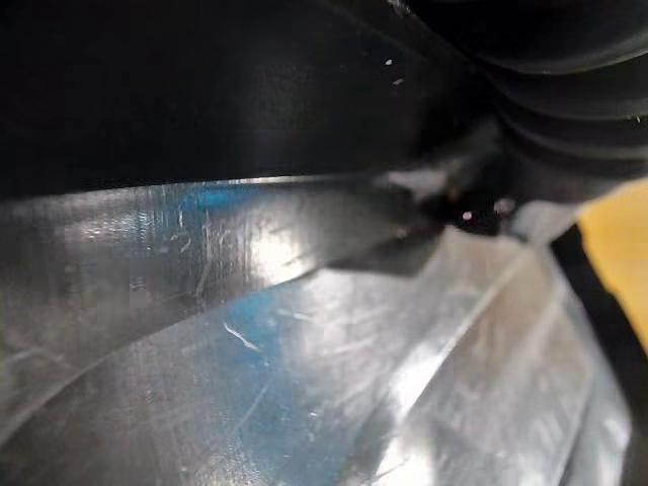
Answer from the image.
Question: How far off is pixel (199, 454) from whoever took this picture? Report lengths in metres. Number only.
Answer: 0.064

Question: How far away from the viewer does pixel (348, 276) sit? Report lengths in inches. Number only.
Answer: 3.8

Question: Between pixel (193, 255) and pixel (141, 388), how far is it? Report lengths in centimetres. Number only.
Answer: 2.8

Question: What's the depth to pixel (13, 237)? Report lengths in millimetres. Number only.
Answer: 49

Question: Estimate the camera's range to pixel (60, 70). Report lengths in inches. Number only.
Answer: 1.8

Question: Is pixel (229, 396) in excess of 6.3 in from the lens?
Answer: No

